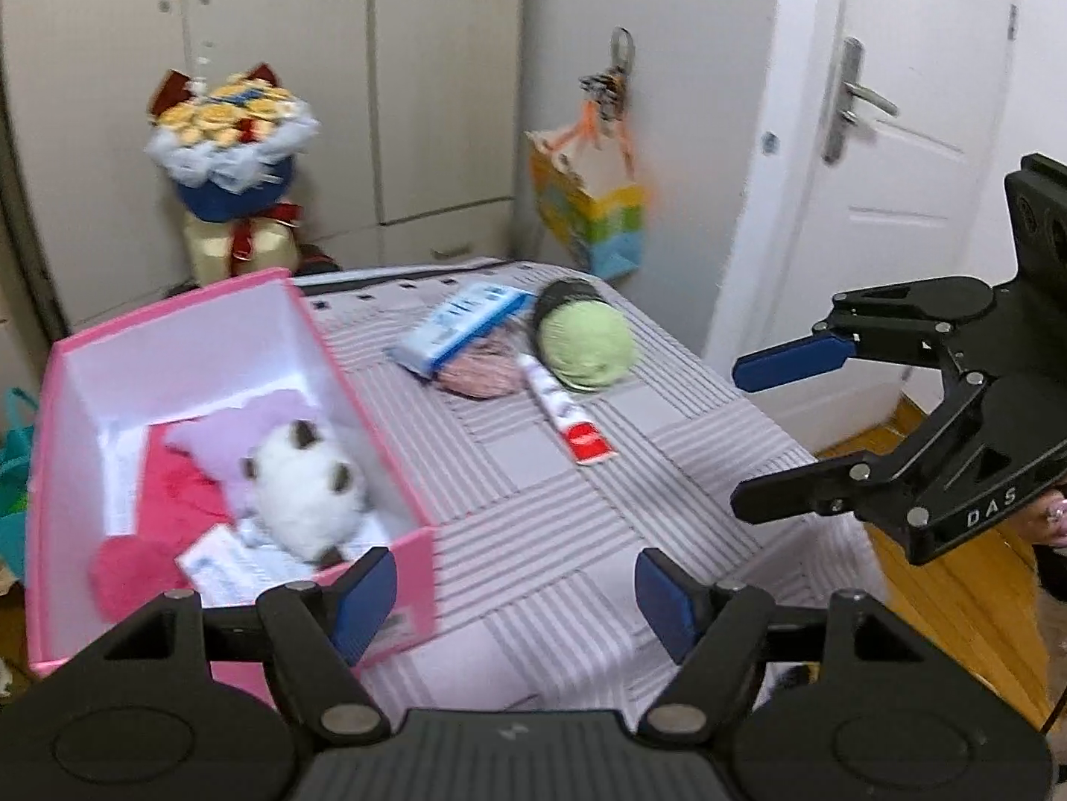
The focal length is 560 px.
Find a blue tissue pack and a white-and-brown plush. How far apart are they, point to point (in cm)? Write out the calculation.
Blue tissue pack: pixel (460, 323), depth: about 48.9 cm
White-and-brown plush: pixel (307, 483), depth: about 31.5 cm
Difference across the image: about 14.7 cm
Depth difference = 48.9 - 31.5 = 17.4 cm
Distance = sqrt(difference across the image^2 + depth difference^2) = sqrt(14.7^2 + 17.4^2) = 22.8 cm
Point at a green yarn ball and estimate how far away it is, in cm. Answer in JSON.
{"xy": [586, 338], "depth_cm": 45.9}
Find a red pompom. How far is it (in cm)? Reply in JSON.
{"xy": [128, 573], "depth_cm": 27.2}
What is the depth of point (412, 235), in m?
1.21
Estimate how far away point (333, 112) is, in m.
0.93
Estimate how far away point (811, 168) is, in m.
0.73
